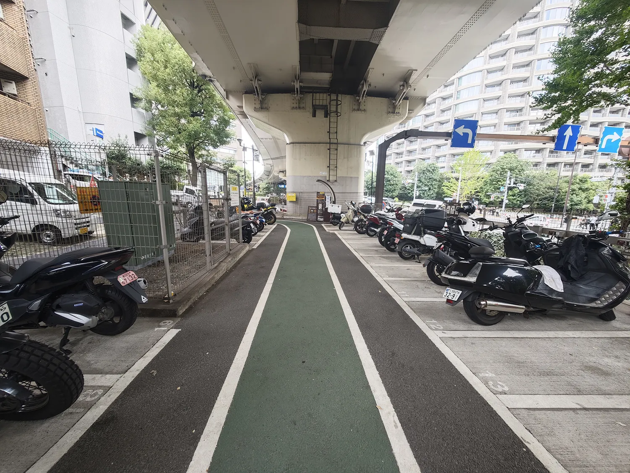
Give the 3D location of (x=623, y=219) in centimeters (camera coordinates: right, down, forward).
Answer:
(707, -39, 561)

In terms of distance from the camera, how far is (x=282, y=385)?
2123 mm

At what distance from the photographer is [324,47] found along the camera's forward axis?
11.2 meters

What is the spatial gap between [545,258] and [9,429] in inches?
251

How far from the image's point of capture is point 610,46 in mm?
5574

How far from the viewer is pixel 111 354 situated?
2502mm

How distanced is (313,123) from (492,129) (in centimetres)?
3968

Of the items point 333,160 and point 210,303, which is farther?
point 333,160

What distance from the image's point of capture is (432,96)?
160ft

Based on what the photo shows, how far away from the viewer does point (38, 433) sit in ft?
5.50

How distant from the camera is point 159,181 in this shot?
9.87ft

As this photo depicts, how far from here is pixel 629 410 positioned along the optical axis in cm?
194

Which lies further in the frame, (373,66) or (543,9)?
(543,9)

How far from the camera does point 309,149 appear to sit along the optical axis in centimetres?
1530

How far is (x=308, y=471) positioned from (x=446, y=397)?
1.26 m

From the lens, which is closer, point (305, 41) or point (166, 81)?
point (305, 41)

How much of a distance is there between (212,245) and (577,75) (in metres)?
9.78

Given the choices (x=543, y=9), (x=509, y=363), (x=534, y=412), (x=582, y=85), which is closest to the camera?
(x=534, y=412)

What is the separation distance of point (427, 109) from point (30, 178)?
200 ft

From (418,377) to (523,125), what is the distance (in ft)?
163

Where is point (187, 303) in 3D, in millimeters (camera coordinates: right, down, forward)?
(-1819, 950, 3482)

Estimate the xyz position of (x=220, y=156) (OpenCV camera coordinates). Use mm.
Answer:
(-17644, -14945, 45625)

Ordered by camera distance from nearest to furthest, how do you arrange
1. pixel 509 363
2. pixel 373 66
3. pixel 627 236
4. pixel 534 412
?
pixel 534 412, pixel 509 363, pixel 627 236, pixel 373 66
